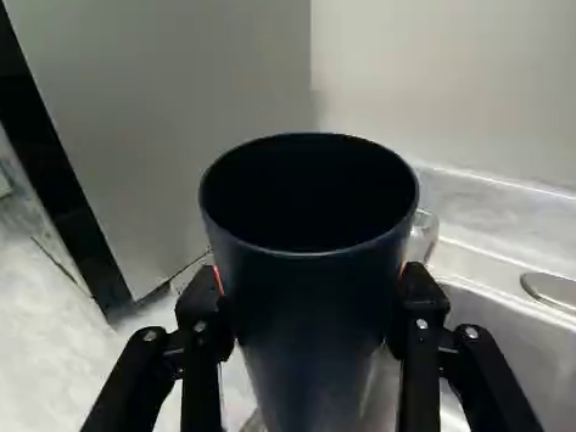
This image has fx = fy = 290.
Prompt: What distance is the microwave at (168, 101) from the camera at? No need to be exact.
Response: 28 cm

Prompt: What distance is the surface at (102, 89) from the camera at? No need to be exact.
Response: 23 cm

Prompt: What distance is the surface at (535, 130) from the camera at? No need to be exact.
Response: 35 cm

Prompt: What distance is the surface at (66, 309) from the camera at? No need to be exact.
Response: 37 cm

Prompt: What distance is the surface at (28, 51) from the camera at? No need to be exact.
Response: 19 cm

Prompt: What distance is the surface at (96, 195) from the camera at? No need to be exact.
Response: 26 cm

